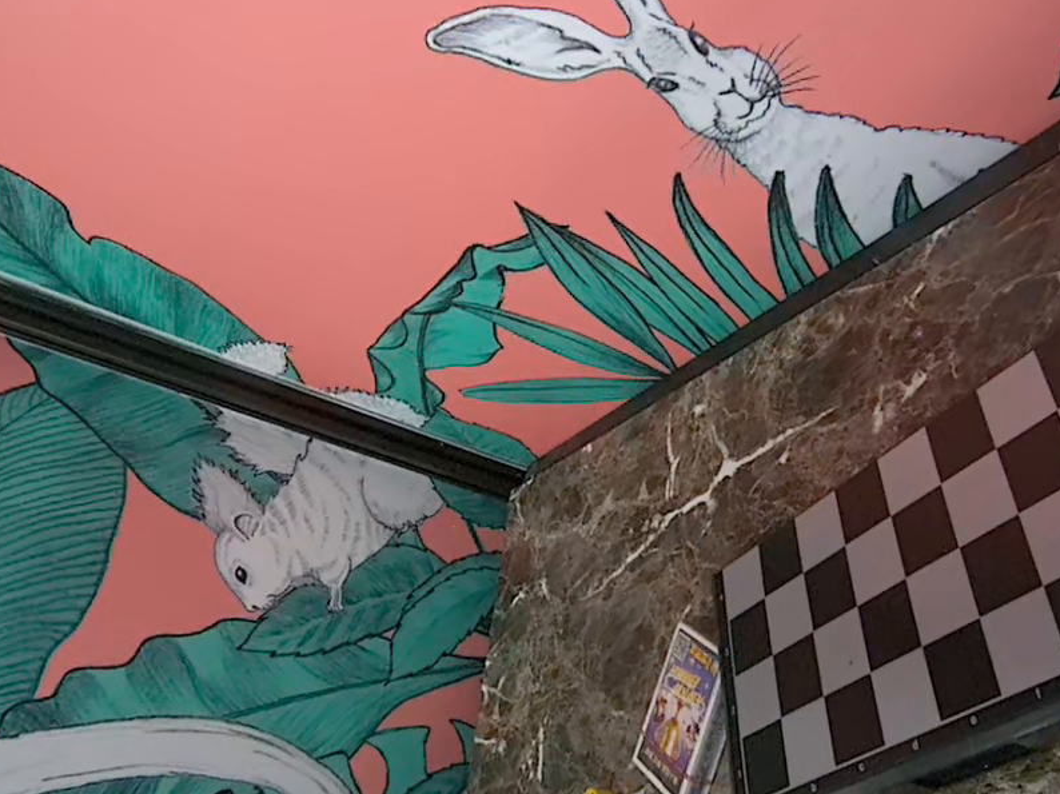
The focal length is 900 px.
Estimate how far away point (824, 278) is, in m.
0.623
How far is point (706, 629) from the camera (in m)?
0.585
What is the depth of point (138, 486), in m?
0.785
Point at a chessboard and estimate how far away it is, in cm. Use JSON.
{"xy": [1031, 582], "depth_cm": 37.0}
